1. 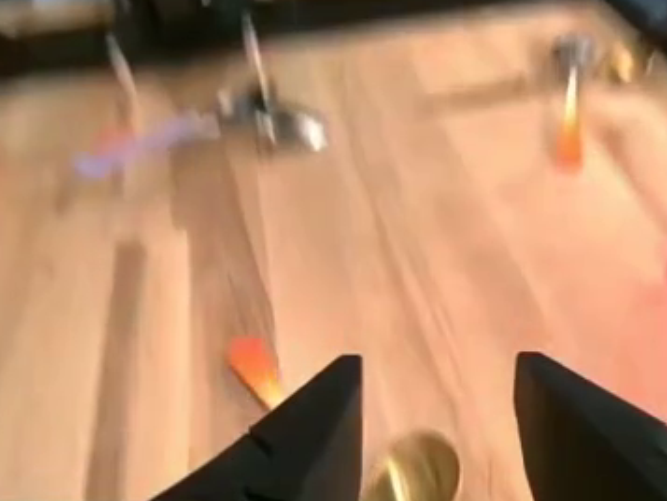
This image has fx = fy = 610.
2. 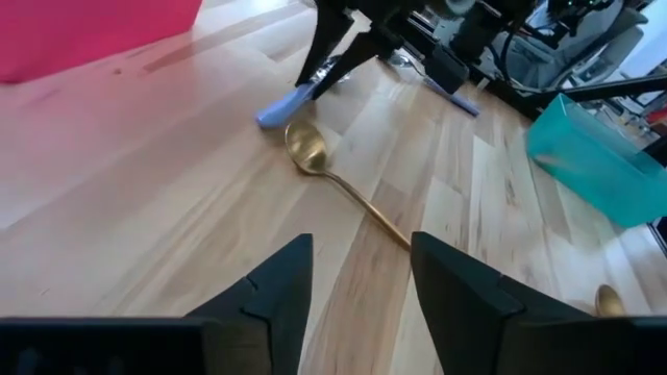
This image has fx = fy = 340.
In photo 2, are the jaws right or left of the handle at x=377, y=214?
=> left
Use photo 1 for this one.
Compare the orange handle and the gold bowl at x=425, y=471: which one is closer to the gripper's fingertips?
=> the gold bowl
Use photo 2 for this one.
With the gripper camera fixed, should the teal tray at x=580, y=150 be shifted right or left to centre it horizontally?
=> left
